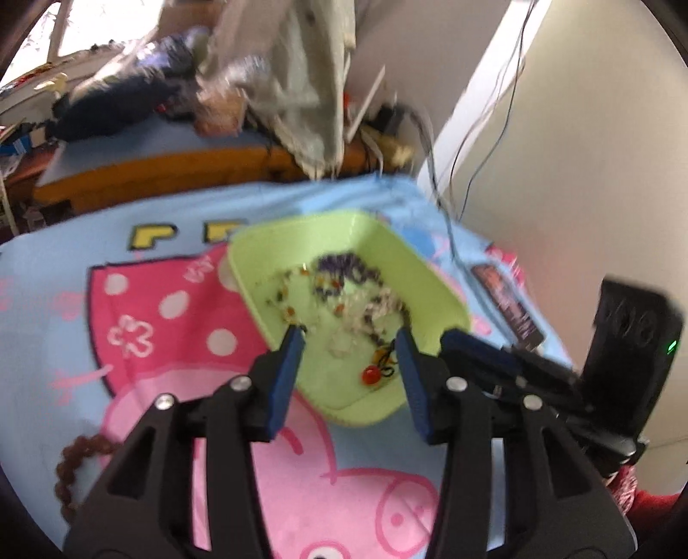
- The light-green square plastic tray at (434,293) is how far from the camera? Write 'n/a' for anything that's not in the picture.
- About 0.249 m.
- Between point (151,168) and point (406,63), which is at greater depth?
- Point (406,63).
